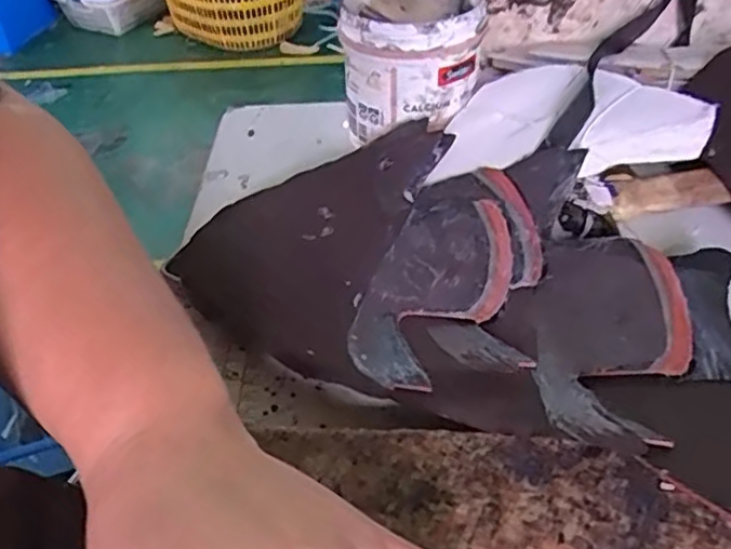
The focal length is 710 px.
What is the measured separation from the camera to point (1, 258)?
0.245 metres

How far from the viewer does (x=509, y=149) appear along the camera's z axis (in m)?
0.420

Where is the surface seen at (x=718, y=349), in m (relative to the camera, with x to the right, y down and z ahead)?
(0.160, 0.034, 0.334)

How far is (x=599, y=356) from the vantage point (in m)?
0.331

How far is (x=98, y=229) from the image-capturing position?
272 mm

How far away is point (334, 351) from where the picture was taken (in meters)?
0.326

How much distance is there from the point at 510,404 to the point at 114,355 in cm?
16.5

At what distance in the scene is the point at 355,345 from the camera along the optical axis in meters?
0.329

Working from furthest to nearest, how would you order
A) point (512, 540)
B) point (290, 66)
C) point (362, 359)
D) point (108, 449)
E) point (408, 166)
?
point (290, 66)
point (408, 166)
point (362, 359)
point (512, 540)
point (108, 449)

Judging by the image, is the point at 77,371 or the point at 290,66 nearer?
the point at 77,371

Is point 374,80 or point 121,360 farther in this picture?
point 374,80

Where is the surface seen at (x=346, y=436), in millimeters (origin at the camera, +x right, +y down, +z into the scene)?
(-8, 66, 292)

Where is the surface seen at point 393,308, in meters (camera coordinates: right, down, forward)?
(0.013, 0.017, 0.352)

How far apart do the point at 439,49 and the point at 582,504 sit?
27.7cm

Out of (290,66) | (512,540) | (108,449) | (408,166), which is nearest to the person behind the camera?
(108,449)

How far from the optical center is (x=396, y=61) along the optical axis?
435 millimetres

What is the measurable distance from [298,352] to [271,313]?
0.035 metres

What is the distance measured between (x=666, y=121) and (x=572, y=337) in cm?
15.1

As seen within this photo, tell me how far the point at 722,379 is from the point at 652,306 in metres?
0.045

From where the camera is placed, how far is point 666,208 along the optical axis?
416mm

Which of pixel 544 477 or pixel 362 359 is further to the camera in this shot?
pixel 362 359

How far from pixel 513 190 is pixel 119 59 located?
2373 millimetres

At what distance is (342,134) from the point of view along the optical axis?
51.8 centimetres
